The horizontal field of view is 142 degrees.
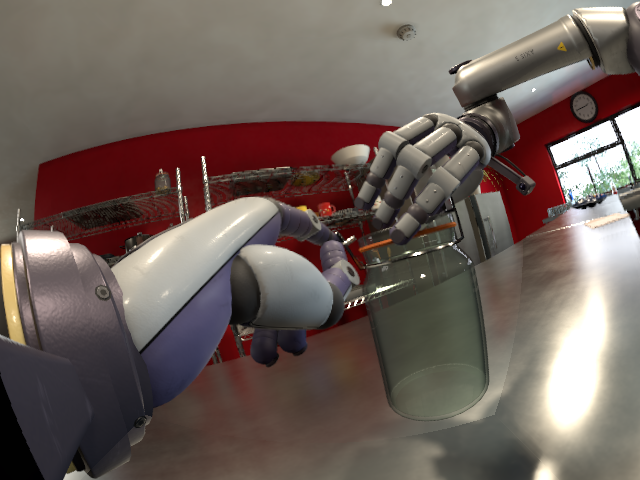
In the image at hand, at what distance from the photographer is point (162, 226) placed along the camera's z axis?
1625 millimetres

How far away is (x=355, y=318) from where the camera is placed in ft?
6.797

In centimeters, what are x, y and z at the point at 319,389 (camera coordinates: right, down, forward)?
(-0.1, 18.2, 27.8)

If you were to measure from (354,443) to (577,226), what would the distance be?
4.194ft

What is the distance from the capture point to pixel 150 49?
3.073ft

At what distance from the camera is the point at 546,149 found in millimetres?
2759

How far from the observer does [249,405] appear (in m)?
0.263

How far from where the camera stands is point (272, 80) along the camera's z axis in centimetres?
158.8

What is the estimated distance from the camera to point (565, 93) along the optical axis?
2.013 meters

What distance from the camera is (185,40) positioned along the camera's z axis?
0.990 meters

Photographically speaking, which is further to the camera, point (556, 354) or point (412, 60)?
point (412, 60)

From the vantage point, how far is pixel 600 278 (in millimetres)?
236

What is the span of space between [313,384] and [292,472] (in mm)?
162

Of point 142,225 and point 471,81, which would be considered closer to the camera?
point 471,81

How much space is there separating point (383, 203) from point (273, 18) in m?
1.500

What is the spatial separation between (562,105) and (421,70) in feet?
9.303

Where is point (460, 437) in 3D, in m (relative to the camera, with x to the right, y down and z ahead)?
(0.100, 0.140, 0.127)

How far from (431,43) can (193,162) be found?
204.2cm

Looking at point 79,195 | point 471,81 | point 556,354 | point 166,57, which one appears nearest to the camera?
point 556,354

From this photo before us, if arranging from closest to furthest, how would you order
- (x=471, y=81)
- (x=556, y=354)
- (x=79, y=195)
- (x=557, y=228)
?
(x=556, y=354) → (x=471, y=81) → (x=557, y=228) → (x=79, y=195)

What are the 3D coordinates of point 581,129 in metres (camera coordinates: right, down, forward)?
(3.836, -1.621, 2.132)

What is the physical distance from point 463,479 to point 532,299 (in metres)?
0.351

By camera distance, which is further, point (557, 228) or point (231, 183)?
point (231, 183)
